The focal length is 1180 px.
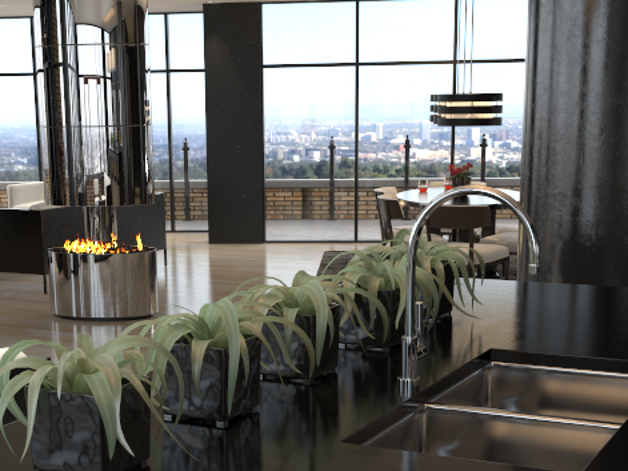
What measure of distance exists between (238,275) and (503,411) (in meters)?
9.21

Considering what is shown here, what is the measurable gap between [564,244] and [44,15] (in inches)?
213

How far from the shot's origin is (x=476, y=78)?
45.4ft

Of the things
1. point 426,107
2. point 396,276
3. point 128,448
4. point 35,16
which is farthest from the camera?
point 426,107

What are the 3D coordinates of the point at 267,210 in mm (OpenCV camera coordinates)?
(-560, -289, 14174)

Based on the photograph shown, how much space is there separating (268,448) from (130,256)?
23.6 feet

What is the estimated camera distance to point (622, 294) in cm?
364

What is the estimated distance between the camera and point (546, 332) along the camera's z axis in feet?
9.98

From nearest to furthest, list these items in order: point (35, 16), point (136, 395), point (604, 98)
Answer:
1. point (136, 395)
2. point (604, 98)
3. point (35, 16)

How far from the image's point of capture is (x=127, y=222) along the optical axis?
11.6 meters

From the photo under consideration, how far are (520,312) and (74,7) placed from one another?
6.29 meters

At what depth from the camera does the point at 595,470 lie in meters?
1.90

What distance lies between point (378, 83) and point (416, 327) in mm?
11587

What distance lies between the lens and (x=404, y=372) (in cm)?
246

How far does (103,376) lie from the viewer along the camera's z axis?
1770mm

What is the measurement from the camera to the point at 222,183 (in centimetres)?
1405

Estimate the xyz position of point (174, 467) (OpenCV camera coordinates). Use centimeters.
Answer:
(-23, 38, 191)

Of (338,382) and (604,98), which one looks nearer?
(338,382)

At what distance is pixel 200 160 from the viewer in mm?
15347

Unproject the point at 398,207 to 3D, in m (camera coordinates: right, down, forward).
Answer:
(0.72, -0.23, 10.41)

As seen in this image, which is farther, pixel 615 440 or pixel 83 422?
pixel 615 440

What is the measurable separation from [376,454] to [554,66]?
10.0ft
